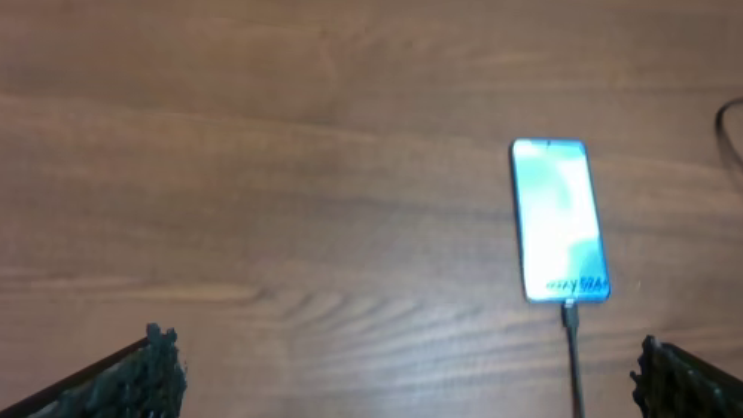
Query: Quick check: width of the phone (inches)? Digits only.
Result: 3.0
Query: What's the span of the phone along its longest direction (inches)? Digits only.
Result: 6.2
